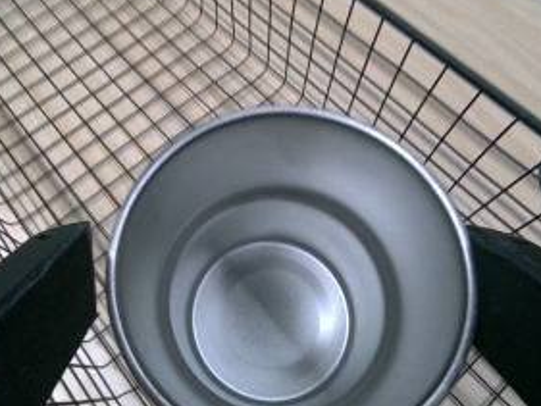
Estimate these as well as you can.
1. between point (54, 39) and point (314, 193) which is further from camera
Point (54, 39).
2. How far is point (253, 243) from where the picture was taken? Write numbers in words.
Twelve centimetres.
3. What's the camera depth reading for point (409, 281)? Write numbers in words.
Ten centimetres.
4. Is distance camera to the steel cup at (289, 272) smaller than 7 centimetres? Answer yes or no.
No.
5. need distance point (253, 243) to point (54, 39)
Write numbers in words.
Nineteen centimetres.
